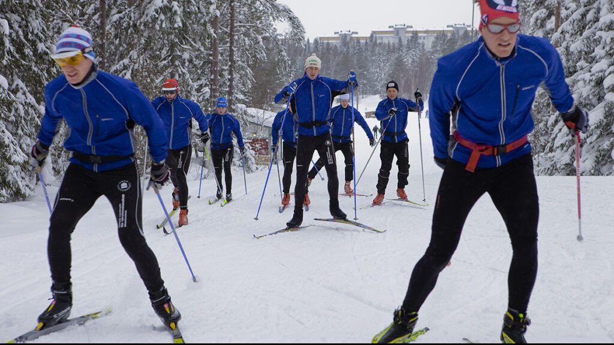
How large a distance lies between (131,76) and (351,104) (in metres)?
7.47

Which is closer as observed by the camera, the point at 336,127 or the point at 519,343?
the point at 519,343

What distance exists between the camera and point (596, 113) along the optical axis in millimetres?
10555

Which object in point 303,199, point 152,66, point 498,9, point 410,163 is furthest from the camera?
point 410,163

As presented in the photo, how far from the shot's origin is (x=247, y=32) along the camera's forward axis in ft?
66.6

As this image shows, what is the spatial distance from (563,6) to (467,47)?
16.1 metres

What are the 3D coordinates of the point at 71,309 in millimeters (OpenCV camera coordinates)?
(-1861, 1088, 3164)

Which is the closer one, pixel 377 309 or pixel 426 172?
pixel 377 309

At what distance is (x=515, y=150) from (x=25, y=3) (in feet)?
31.9

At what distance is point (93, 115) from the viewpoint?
2719 millimetres

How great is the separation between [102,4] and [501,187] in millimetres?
12000

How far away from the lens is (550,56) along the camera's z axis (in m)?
2.25

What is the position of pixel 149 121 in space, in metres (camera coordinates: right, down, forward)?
(-1.12, -0.36, 2.83)

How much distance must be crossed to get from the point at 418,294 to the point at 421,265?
177 mm

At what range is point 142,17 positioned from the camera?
1124 centimetres

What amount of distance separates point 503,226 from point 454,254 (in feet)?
5.25

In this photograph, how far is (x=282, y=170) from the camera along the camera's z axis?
704 inches

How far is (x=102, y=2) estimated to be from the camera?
11.0 m

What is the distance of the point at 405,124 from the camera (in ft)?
25.2

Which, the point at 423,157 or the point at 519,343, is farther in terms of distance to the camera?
the point at 423,157

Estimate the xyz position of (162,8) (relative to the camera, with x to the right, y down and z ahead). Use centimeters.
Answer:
(-401, -458, 1113)

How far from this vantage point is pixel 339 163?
72.5ft

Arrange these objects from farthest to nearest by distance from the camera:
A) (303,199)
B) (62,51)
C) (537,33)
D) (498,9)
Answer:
(537,33) > (303,199) > (62,51) > (498,9)
